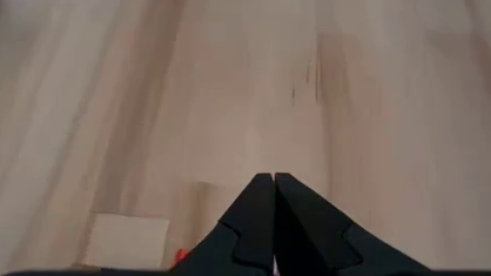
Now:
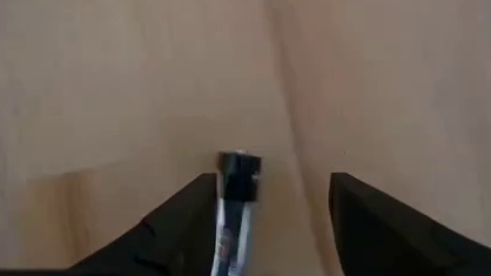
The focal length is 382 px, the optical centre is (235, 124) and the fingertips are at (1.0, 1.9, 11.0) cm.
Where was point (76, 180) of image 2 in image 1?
[204, 187]
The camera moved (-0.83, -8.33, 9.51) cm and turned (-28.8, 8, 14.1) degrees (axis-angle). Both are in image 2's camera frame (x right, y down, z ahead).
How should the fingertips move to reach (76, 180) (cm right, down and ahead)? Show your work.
In image 1: (204, 187)
Lens distortion: small
Without the rotation = (204, 187) rotated by (28.8, -8, -14.1) degrees = (139, 4)
Disparity in y = 4 - 180 = -176 px
Pixels from centre = 4 - 124 = -120 px
Depth = (focal length * move down - pixels from centre * move ahead) / disparity = (382 * (-8.33) - (-120) * 9.51) / (-176) = (-3182.06 - (-1141.2)) / (-176) = -2040.86 / (-176) = 11.6 cm
Right of the camera = (x - centre x) * depth / focal length = (76 - 235) * 11.6 / 382 = -4.8 cm
Down from the camera = (y - centre y) * depth / focal length = (180 - 124) * 11.6 / 382 = 1.7 cm
Offset = (right, down, depth) - fingertips = (-4.8, 1.7, 11.6) - (1.0, 1.9, 11.0) = (-5.8, -0.2, 0.6) cm
Between the fingers? no
